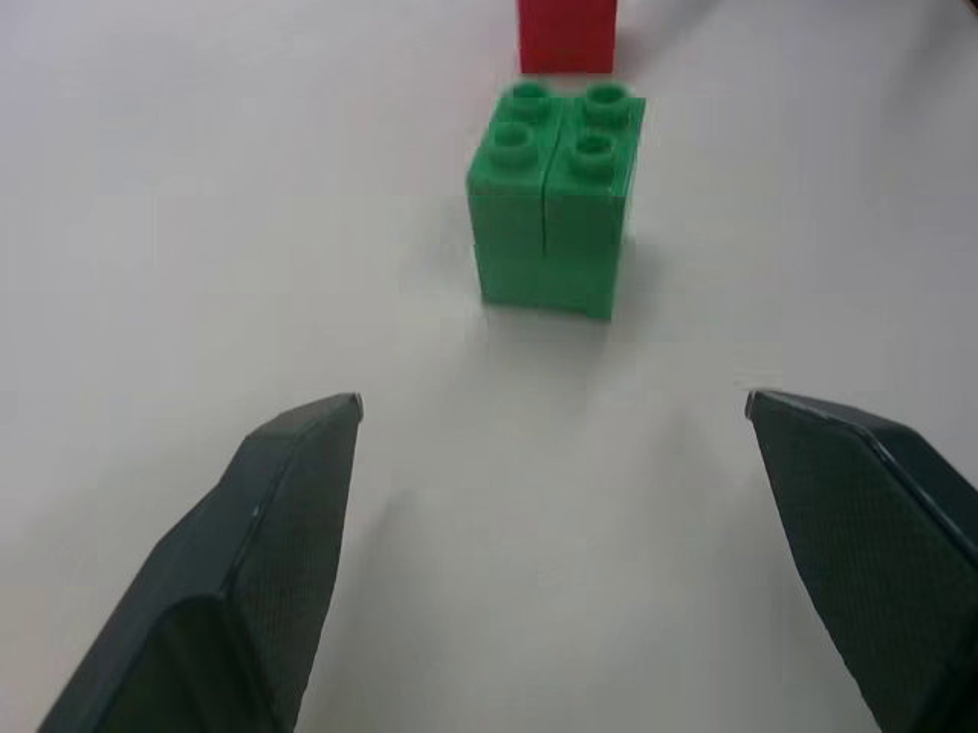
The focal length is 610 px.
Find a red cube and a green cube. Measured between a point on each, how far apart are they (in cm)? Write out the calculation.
Red cube: pixel (566, 34), depth ≈ 18.8 cm
Green cube: pixel (550, 197), depth ≈ 11.6 cm
Offset across the image ≈ 7.4 cm
Depth offset = 18.8 - 11.6 = 7.2 cm
Straight-line distance = √(offset across the image² + depth offset²) = √(7.4² + 7.2²) = 10.3 cm
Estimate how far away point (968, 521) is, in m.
0.06
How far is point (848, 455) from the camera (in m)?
0.07
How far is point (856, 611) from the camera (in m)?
0.07
